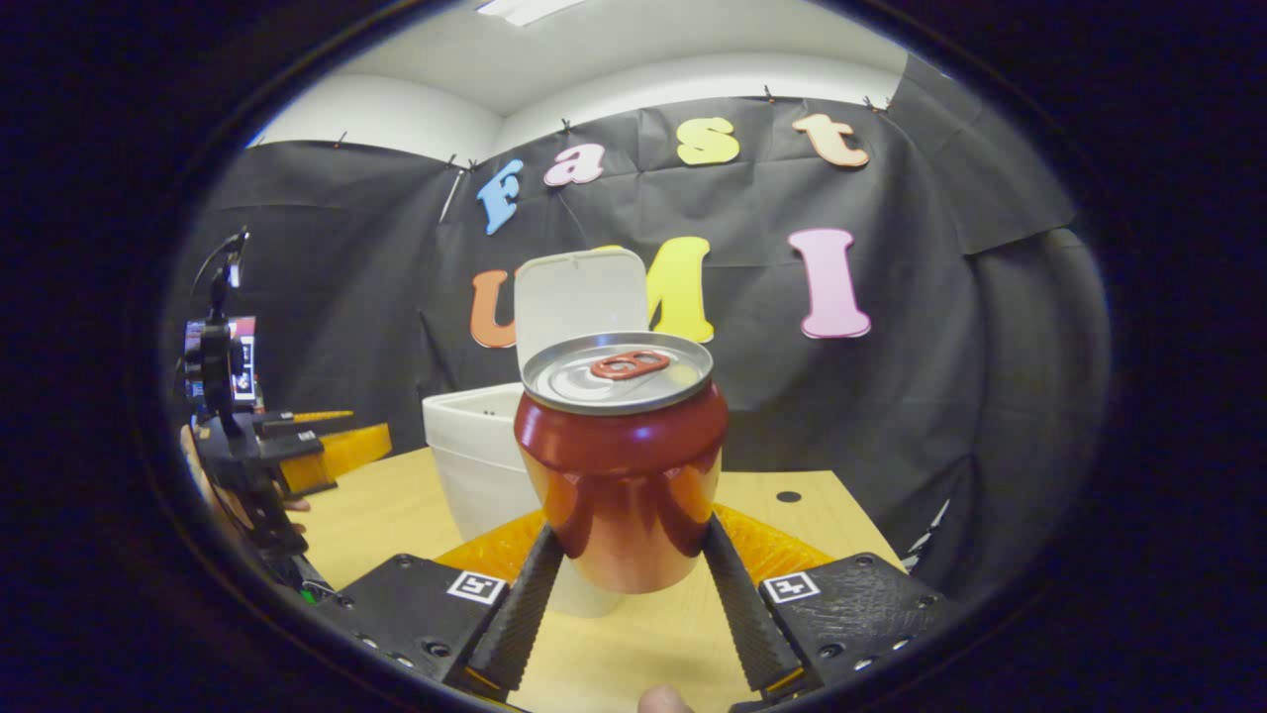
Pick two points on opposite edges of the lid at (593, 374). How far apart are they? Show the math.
Real size: about 5.3 cm
Opposite edges: (523, 380), (712, 366)
Apparent size = sqrt((712 - 523)^2 + (380 - 366)^2) = 190 px
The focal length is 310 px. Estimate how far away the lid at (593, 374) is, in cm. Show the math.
Depth = focal length * real size / apparent size = 310 * 5.3 / 190 = 8.6 cm
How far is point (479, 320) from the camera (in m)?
0.962
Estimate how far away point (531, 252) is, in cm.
90.5
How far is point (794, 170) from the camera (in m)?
0.601
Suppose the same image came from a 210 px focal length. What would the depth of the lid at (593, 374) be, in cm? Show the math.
Depth = focal length * real size / apparent size = 210 * 5.3 / 190 = 5.9 cm
